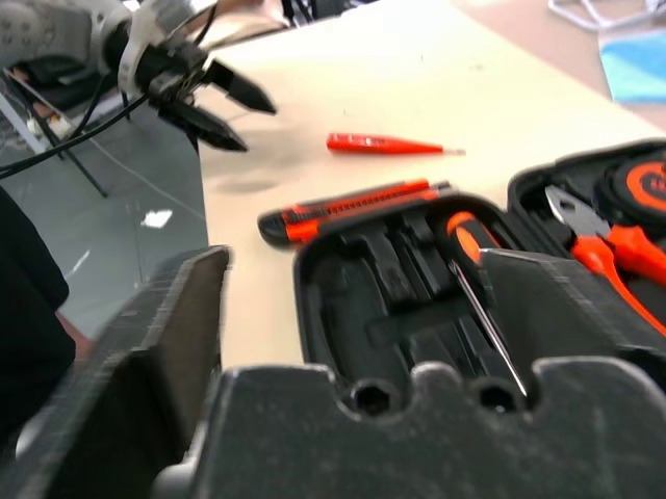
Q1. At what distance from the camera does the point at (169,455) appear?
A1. Looking through the camera, the point at (169,455) is about 3 inches away.

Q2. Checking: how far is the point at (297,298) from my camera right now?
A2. The point at (297,298) is at a depth of 10 inches.

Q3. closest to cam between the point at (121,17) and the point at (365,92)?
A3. Comparing the point at (121,17) with the point at (365,92), the nearer to the camera is the point at (121,17).

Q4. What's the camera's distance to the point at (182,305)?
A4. The point at (182,305) appears at a camera distance of 3 inches.

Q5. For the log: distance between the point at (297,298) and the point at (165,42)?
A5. The Euclidean distance from the point at (297,298) to the point at (165,42) measures 10 inches.

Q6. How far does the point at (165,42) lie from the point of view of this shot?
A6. In this image, the depth of the point at (165,42) is roughly 14 inches.

